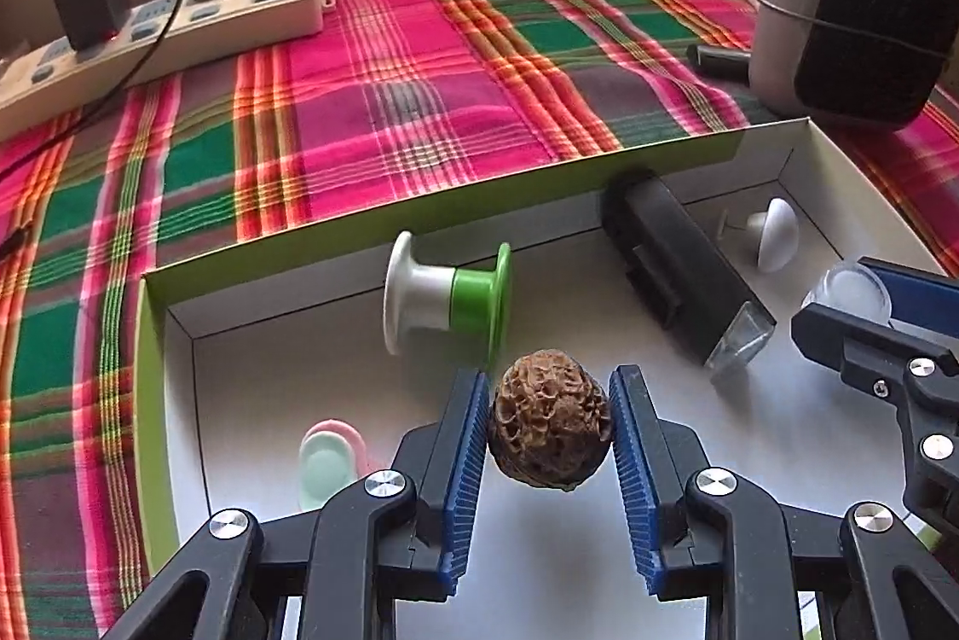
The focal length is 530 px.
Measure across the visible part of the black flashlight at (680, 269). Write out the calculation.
True span ≈ 2.8 cm
Opposite edges: (643, 300), (714, 243)
Apparent span = √((714 - 643)² + (300 - 243)²) = 91 px
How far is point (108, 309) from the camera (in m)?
0.142
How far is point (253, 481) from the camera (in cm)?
11.7
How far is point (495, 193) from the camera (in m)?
0.152
